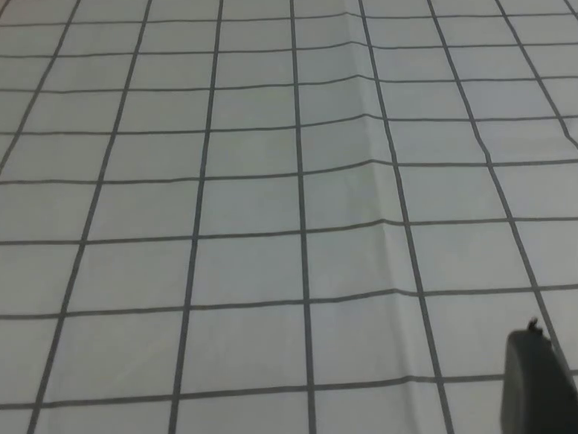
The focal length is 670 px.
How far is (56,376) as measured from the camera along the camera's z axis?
262 mm

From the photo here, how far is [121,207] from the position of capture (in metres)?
0.328

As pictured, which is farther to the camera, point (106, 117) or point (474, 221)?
point (106, 117)

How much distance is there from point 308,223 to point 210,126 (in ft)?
0.308

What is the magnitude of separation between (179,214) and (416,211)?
0.369 feet

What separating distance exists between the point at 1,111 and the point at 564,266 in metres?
0.308

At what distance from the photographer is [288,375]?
25.7 cm

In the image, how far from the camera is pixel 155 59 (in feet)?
1.385

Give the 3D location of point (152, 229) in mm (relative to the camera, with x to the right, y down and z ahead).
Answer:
(-63, 6, 316)

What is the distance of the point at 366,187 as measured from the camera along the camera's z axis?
1.082 ft

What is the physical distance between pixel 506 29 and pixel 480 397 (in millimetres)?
278

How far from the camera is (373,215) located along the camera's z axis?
316 millimetres

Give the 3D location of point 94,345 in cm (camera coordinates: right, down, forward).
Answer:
(-7.6, 5.1, 27.2)

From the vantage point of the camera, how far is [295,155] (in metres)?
0.351

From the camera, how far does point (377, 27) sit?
17.41 inches

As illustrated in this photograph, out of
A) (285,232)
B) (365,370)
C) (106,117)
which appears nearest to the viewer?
(365,370)

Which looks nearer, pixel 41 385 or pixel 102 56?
pixel 41 385

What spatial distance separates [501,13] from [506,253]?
0.224 m

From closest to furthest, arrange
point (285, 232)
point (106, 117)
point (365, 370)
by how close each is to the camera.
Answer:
point (365, 370) < point (285, 232) < point (106, 117)

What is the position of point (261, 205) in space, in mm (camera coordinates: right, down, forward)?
(-13, -6, 324)

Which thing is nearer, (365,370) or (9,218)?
(365,370)

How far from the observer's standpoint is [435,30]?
1.432 ft

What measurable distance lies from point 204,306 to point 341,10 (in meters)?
0.262
